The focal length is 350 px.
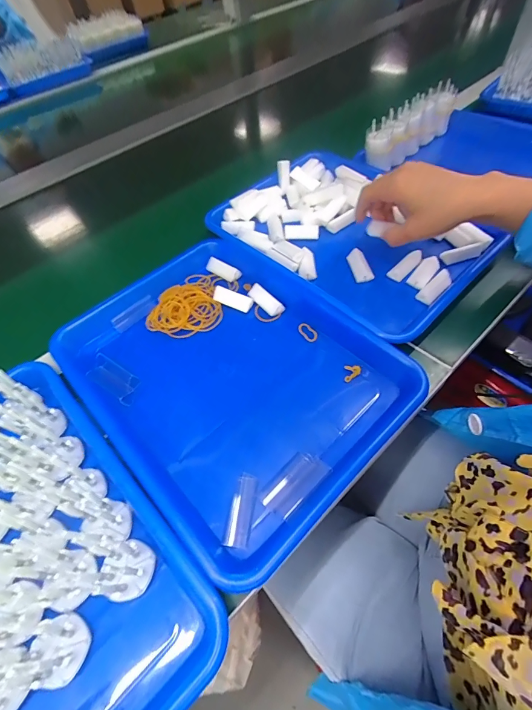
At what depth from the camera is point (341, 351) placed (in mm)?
368

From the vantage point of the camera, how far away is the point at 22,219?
168.1 centimetres

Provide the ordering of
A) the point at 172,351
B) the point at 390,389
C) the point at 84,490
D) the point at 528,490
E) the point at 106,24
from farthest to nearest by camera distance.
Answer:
the point at 106,24, the point at 172,351, the point at 390,389, the point at 84,490, the point at 528,490

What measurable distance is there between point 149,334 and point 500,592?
38.2 centimetres

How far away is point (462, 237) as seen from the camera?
0.434 metres

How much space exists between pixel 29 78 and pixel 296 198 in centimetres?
111.5

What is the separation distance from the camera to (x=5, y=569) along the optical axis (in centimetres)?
26.3

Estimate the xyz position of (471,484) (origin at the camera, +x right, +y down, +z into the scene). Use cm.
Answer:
(17.3, 10.9, 29.2)

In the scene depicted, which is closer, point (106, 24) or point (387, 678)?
point (387, 678)

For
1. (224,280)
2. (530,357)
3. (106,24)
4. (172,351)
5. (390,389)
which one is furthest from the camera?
(106,24)

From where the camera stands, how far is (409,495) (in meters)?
0.448

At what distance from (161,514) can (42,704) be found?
0.442ft

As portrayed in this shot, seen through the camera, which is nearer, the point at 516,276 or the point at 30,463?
the point at 30,463

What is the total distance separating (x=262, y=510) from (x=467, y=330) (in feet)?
1.126

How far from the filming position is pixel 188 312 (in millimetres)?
404

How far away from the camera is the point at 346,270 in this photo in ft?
1.427

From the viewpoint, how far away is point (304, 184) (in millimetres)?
534

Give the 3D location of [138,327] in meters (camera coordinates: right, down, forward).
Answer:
(-0.153, -0.033, 0.416)

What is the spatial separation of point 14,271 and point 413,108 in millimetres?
1972

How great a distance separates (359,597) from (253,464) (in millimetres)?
190

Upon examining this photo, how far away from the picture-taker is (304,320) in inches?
15.24

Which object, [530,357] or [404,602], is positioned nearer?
[404,602]

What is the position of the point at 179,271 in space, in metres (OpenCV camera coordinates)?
(-0.112, -0.108, 0.453)
